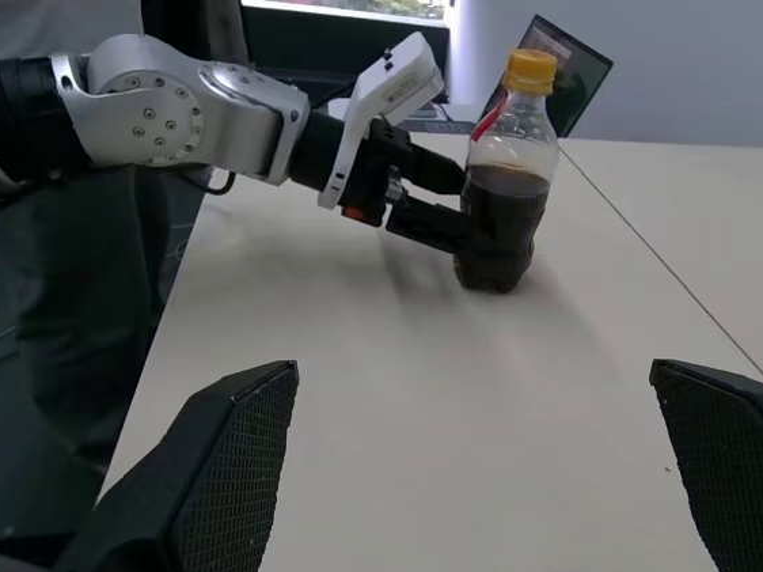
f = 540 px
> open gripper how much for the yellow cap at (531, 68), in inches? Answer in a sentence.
The physical width of the yellow cap at (531, 68) comes out to 1.2 inches.
